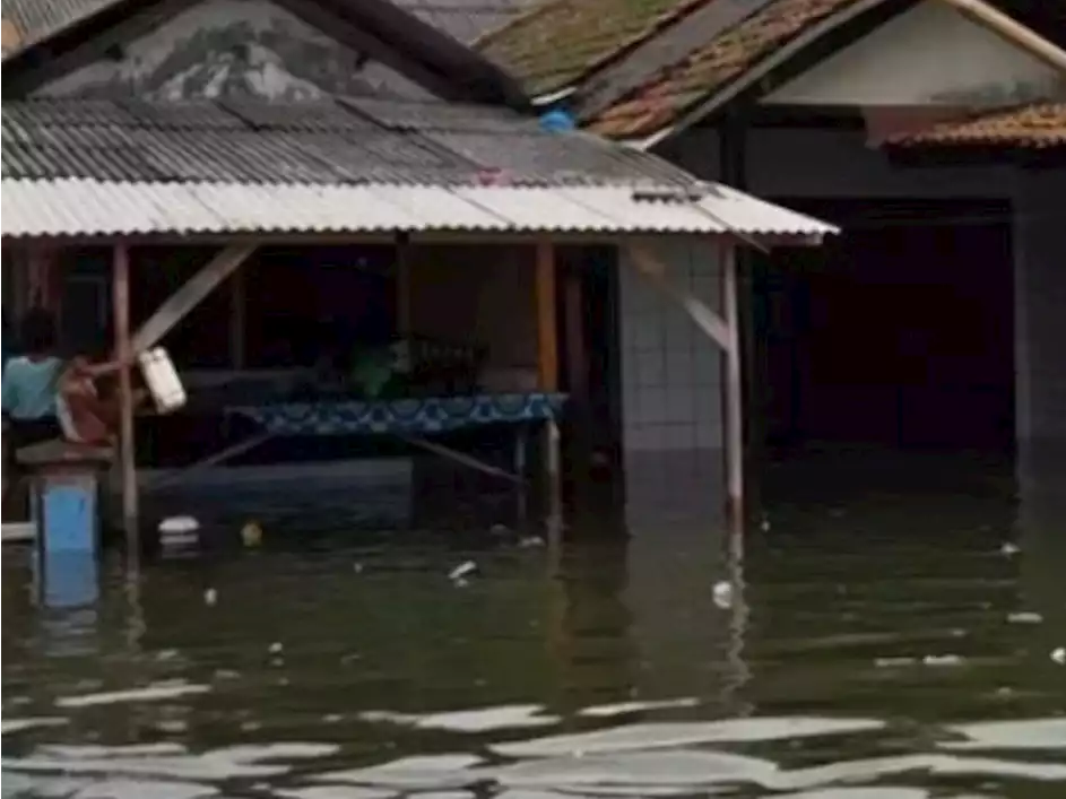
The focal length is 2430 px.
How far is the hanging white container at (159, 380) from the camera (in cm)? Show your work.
Endpoints: (150, 347), (175, 411)
True span ≈ 36.6 cm
Apparent span = sqrt((175 - 150)^2 + (411 - 347)^2) = 69 px
Distance = focal length * true span / apparent span = 2430 * 36.6 / 69 = 1289.0 cm
